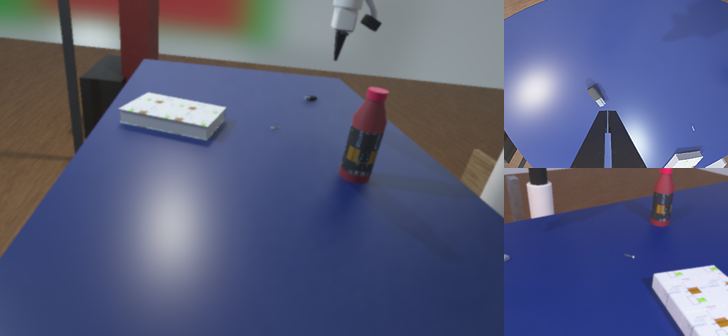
(1) what depth is the book at (677, 167) at
Solution: 0.309m
(2) what depth is the plug at (596, 95) at
Solution: 0.208m
(3) what depth is the point at (667, 27) at
Solution: 0.186m
(4) what depth is the point at (647, 119) at
Solution: 0.250m
(5) what depth is the point at (504, 150) at
Solution: 0.940m
(6) what depth is the point at (520, 21) at
Solution: 0.156m
